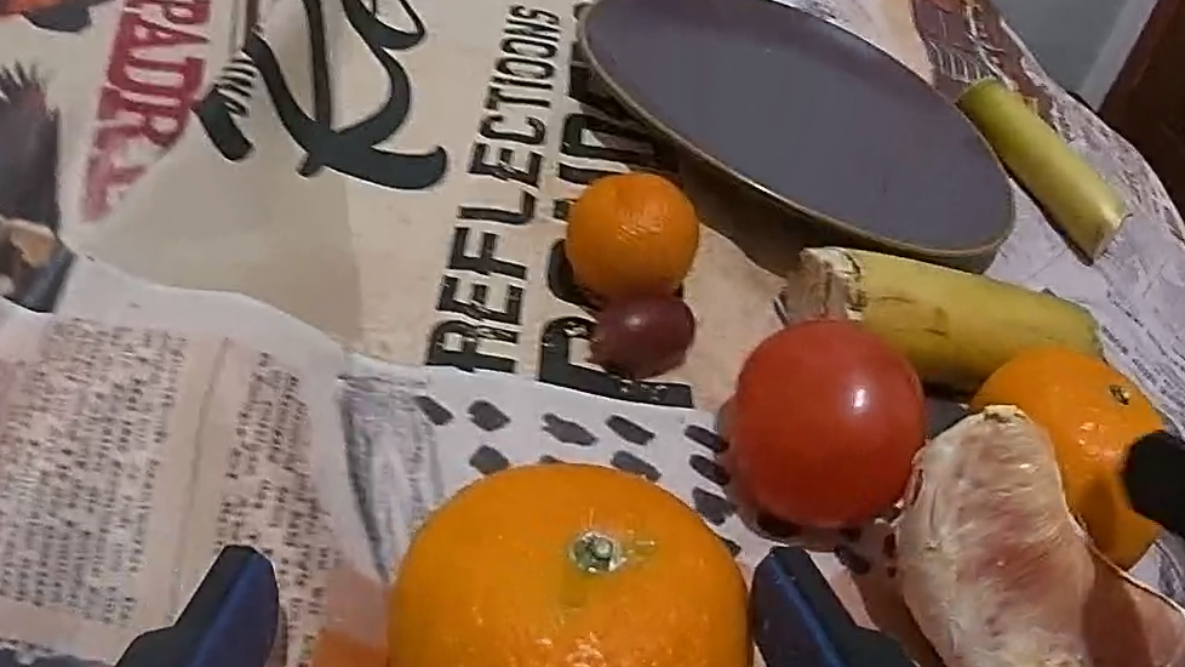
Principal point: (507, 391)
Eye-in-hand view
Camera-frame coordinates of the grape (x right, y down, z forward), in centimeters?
(3.3, -0.8, 18.9)
